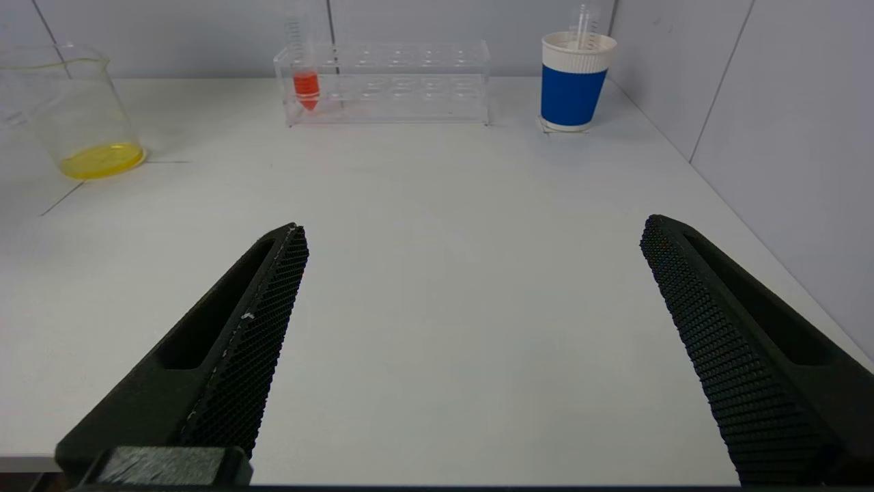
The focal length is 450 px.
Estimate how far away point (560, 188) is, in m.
0.41
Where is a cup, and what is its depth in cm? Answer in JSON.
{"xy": [575, 67], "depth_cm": 44.9}
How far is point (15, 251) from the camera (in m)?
0.34
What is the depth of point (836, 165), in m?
0.28
